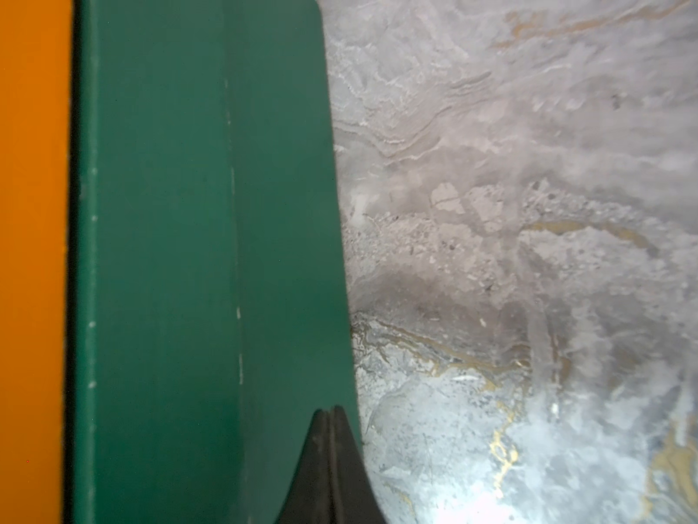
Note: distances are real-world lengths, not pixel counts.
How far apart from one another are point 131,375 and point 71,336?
0.048ft

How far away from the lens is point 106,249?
0.201 ft

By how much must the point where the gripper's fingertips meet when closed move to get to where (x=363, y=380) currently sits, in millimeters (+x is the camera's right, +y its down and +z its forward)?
(12, 9, 60)

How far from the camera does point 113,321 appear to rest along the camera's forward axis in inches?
2.40

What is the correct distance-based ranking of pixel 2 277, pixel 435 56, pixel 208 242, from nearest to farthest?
1. pixel 2 277
2. pixel 208 242
3. pixel 435 56

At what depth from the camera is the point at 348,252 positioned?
16.4 centimetres

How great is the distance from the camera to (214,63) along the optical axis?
3.62 inches

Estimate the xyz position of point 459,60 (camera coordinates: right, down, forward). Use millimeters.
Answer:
(51, -88, 139)

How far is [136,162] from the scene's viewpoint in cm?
6.8

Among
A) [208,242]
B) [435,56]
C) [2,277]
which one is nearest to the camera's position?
[2,277]

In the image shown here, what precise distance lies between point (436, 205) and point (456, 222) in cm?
1.2

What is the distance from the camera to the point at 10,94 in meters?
0.059

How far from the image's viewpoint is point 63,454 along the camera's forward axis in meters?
0.057

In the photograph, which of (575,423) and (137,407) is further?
(575,423)

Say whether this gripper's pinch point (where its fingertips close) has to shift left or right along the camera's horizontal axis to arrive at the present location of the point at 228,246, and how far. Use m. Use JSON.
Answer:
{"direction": "left", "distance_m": 0.033}

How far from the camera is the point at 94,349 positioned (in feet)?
0.188

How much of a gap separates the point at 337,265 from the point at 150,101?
10.1 cm

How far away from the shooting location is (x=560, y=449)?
0.114 metres

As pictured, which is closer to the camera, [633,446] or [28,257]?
[28,257]

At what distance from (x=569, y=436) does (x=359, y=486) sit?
0.305 ft

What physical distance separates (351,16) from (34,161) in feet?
0.563

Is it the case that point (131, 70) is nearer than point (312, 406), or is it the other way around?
point (131, 70)

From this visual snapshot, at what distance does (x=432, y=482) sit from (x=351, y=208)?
0.424 ft

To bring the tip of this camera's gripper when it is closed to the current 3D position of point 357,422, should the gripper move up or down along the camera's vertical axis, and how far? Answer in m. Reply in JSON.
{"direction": "down", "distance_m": 0.027}

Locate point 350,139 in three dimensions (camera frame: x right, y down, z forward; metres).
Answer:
(0.000, -0.065, 0.166)

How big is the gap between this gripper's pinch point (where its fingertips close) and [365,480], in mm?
31

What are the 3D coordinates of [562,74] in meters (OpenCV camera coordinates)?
(0.083, -0.068, 0.119)
